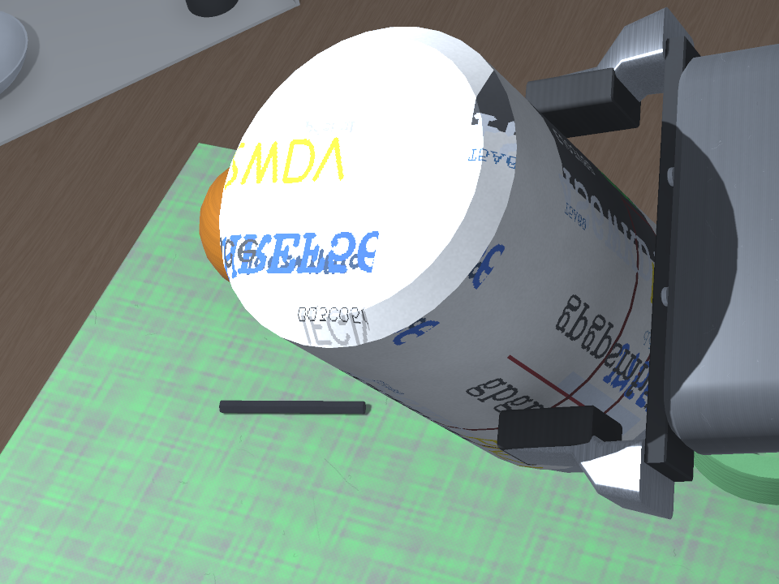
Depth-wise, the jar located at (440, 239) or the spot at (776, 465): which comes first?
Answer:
The jar located at (440, 239) is closer to the camera.
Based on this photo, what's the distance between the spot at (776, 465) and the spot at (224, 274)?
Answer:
My estimate is 0.327 m.
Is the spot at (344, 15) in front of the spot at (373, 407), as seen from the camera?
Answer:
no
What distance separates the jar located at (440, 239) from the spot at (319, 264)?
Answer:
Best guess: 0.034 m.
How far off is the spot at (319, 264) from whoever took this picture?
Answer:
It's 0.413 m away.
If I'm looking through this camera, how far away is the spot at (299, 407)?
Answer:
The spot at (299, 407) sits about 0.912 m away.
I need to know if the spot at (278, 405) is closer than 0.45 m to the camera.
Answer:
no
